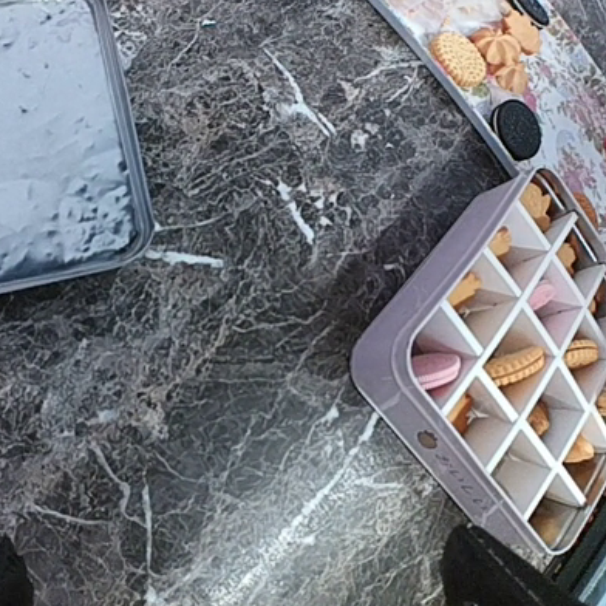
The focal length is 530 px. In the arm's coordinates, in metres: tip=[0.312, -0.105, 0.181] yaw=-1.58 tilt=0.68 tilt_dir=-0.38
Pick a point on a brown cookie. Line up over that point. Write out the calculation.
Brown cookie: pixel (512, 368)
Spot straight below the gripper: (142, 466)
Gap right in the picture ~ 0.193 m
Gap up in the picture ~ 0.042 m
Picture right, in the arm's axes = (cos(yaw), sin(yaw)) = (cos(-1.58), sin(-1.58)) = (-0.009, -1.000)
Picture up, in the arm's axes = (-sin(yaw), cos(yaw)) = (1.000, -0.009)
Move = gap right * picture right + gap up * picture up = 0.193 * (-0.009, -1.000) + 0.042 * (1.000, -0.009) = (0.040, -0.193) m
Goal = tip + move = (0.312, -0.105) + (0.040, -0.193) = (0.352, -0.298) m
Distance to move = sqrt(0.040**2 + (-0.193)**2) = 0.197 m
Lined up before the move (within 0.02 m)? 0.197 >= 0.02, so no
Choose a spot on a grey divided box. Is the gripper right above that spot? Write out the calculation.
Grey divided box: pixel (520, 458)
Spot straight below the gripper: (142, 466)
Gap right in the picture ~ 0.226 m
Gap up in the picture ~ -0.014 m
Picture right, in the arm's axes = (cos(yaw), sin(yaw)) = (cos(-1.58), sin(-1.58)) = (-0.009, -1.000)
Picture up, in the arm's axes = (-sin(yaw), cos(yaw)) = (1.000, -0.009)
Move = gap right * picture right + gap up * picture up = 0.226 * (-0.009, -1.000) + (-0.014) * (1.000, -0.009) = (-0.016, -0.226) m
Goal = tip + move = (0.312, -0.105) + (-0.016, -0.226) = (0.296, -0.331) m
Distance to move = sqrt((-0.016)**2 + (-0.226)**2) = 0.227 m
Lined up (within 0.02 m)? 0.227 >= 0.02, so no
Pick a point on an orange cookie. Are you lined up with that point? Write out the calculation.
Orange cookie: pixel (450, 48)
Spot straight below the gripper: (142, 466)
Gap right in the picture ~ 0.211 m
Gap up in the picture ~ 0.272 m
Picture right, in the arm's axes = (cos(yaw), sin(yaw)) = (cos(-1.58), sin(-1.58)) = (-0.009, -1.000)
Picture up, in the arm's axes = (-sin(yaw), cos(yaw)) = (1.000, -0.009)
Move = gap right * picture right + gap up * picture up = 0.211 * (-0.009, -1.000) + 0.272 * (1.000, -0.009) = (0.270, -0.213) m
Goal = tip + move = (0.312, -0.105) + (0.270, -0.213) = (0.582, -0.318) m
Distance to move = sqrt(0.270**2 + (-0.213)**2) = 0.344 m
Lined up (within 0.02 m)? 0.344 >= 0.02, so no
